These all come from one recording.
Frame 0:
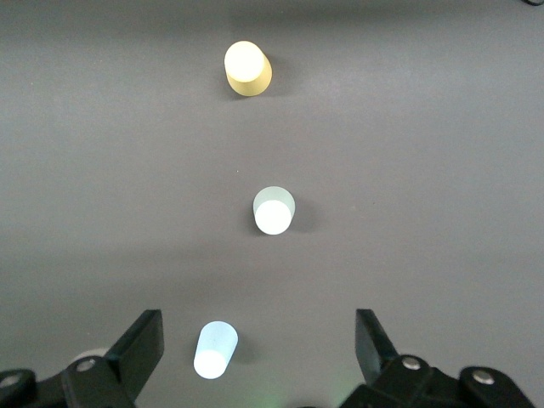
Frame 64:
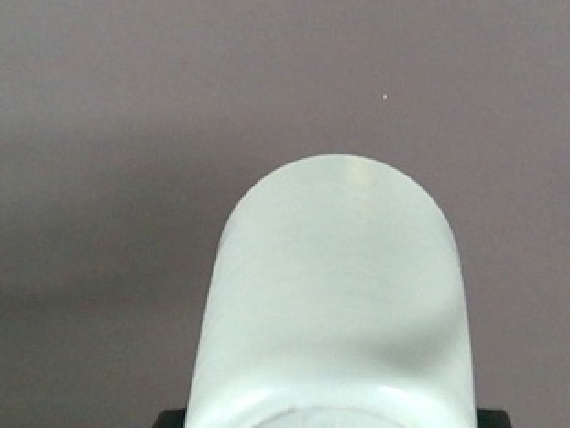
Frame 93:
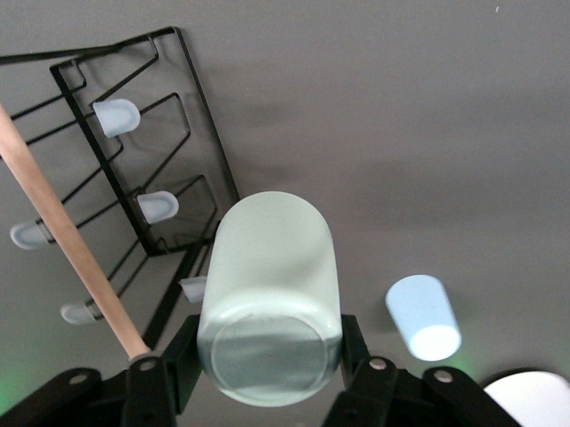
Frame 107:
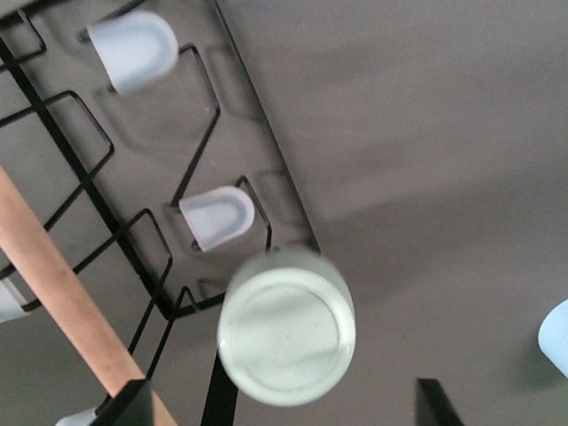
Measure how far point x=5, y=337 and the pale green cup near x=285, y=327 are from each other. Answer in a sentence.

As the crow flies, point x=5, y=337 to the pale green cup near x=285, y=327 is 0.301 metres.

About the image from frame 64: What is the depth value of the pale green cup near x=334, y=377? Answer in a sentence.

The estimated depth of the pale green cup near x=334, y=377 from the camera is 0.126 metres.

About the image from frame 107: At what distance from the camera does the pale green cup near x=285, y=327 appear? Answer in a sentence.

Looking through the camera, the pale green cup near x=285, y=327 is about 0.186 metres away.

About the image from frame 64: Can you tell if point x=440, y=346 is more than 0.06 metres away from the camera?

yep

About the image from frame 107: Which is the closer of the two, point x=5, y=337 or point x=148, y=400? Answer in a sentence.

Between point x=5, y=337 and point x=148, y=400, the one that comes first in depth is point x=148, y=400.

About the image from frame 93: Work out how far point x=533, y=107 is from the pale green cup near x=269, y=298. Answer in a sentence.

A string stretched from point x=533, y=107 to the pale green cup near x=269, y=298 would measure 0.367 metres.

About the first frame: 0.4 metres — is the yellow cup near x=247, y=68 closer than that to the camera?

nope

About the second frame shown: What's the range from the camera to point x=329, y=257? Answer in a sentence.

Point x=329, y=257 appears at a camera distance of 0.157 metres.

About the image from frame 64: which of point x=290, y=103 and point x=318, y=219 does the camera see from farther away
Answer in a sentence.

From the camera's viewpoint, the farther of point x=290, y=103 and point x=318, y=219 is point x=290, y=103.

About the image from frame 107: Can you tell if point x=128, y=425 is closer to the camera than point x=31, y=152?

yep

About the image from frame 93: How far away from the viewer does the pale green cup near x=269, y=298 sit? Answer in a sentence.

The camera is separated from the pale green cup near x=269, y=298 by 0.126 metres.

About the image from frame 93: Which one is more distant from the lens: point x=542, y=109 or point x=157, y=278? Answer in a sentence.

Depth comparison of point x=542, y=109 and point x=157, y=278: the farther is point x=157, y=278.

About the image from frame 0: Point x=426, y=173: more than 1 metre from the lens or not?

nope

